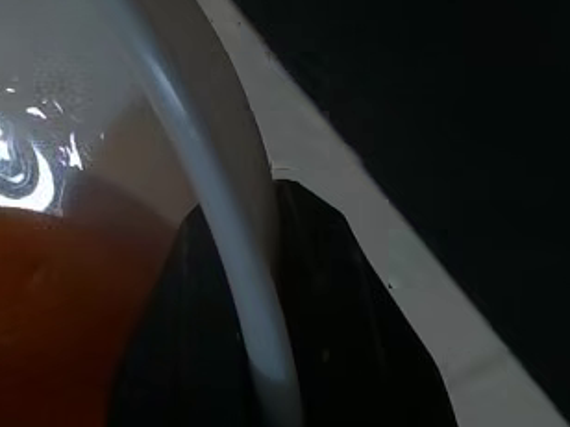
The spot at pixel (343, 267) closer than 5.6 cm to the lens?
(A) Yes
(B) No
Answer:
(B) No
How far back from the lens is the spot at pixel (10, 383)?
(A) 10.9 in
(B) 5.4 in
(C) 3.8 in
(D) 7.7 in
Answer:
(C) 3.8 in
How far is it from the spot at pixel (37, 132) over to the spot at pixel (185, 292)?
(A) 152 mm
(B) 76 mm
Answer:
(B) 76 mm
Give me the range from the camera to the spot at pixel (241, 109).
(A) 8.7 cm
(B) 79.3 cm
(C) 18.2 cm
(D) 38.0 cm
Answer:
(A) 8.7 cm
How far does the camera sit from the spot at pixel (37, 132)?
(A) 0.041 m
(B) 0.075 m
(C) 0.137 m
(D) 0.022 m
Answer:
(C) 0.137 m
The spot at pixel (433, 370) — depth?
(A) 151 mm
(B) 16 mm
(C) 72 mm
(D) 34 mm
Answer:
(C) 72 mm
